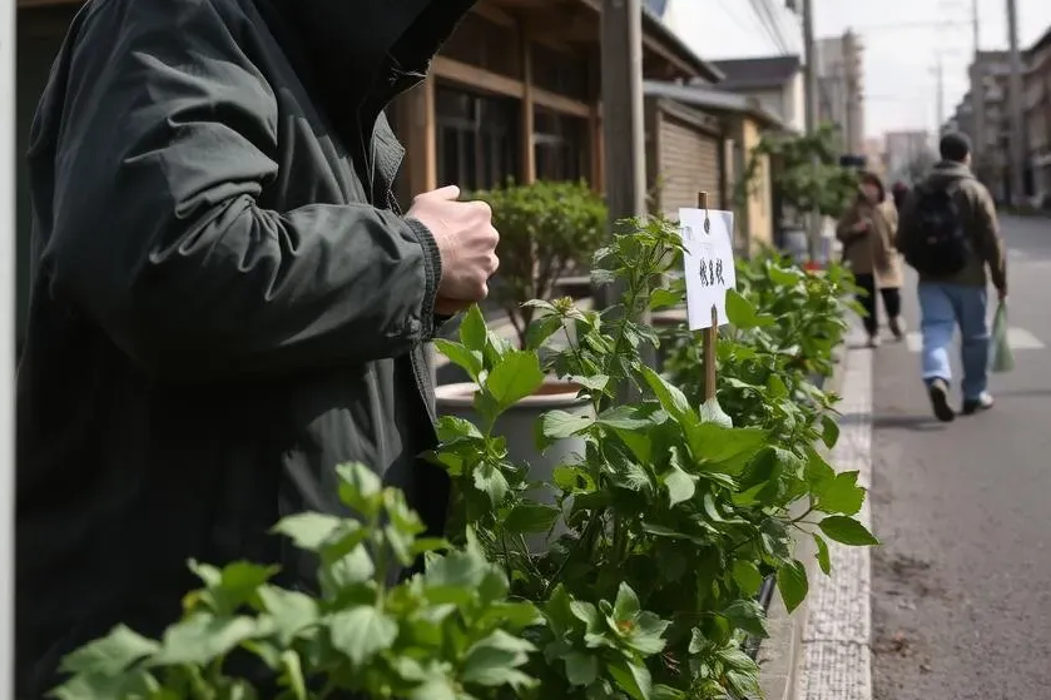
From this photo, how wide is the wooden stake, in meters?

0.02

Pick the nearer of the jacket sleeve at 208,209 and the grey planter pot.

jacket sleeve

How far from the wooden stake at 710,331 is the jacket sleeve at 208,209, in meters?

1.16

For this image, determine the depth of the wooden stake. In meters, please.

3.35

